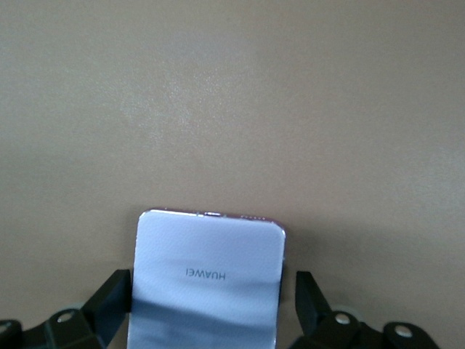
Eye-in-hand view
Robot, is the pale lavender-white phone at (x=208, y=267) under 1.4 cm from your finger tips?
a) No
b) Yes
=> a)
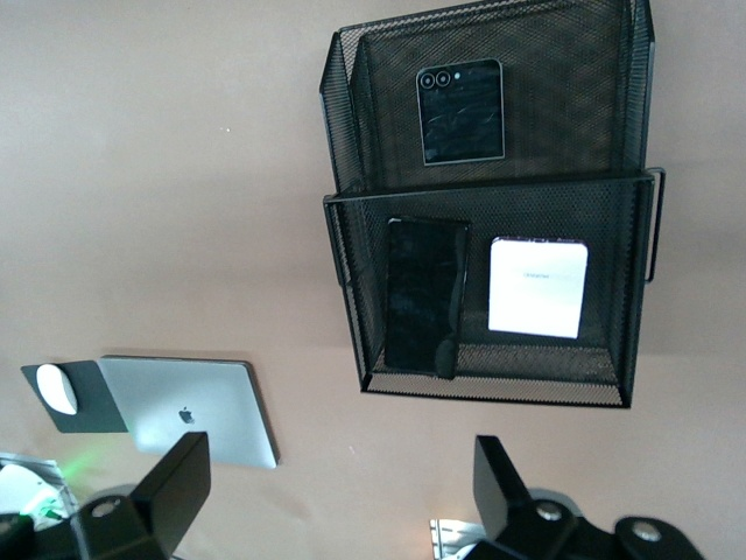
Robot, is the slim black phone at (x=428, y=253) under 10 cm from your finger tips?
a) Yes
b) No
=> b)
